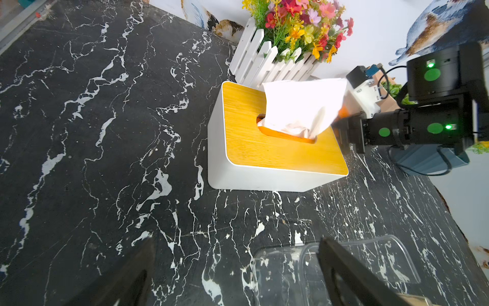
### fingertips to the tissue paper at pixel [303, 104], forward component along the gripper's axis only? Give it in cm. Format: JSON
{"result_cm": 17}

### Relative to the claw's center line in the wrist camera, how far up or down is the tissue paper? Give it in cm. Format: JSON Count up as positive.
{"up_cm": 3}

### Fingertips to the yellow wooden lid: how far? Give it in cm. Format: JSON
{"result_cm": 13}

### Can you confirm the tissue paper lies to the right of the end effector? Format: JSON
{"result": true}

